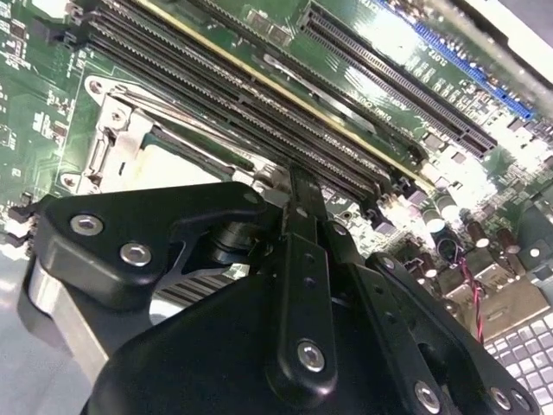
Tell me: pixel (167, 123) or pixel (435, 354), which is nearer the camera? Tell me briefly.

Closer: pixel (435, 354)

what is distance between pixel (58, 58) and pixel (185, 34)
Tell me briefly.

I get 2.2 inches.

Is the distance from the camera to pixel (378, 330) smaller than the distance from the camera to pixel (58, 58)?

yes

Between pixel (435, 354) and pixel (378, 330), how far is it? Tell me briefly.

About 1.2 inches apart.

How far is pixel (185, 34) from me, looking through this camera? Tell me briefly.

I'd say 5.0 inches.

For this image, is the camera closer to pixel (152, 44) or not, when compared with pixel (543, 311)?

yes

How far is pixel (167, 123) away from pixel (152, 44)? Tell me briefly.

About 1.2 inches, straight-line.

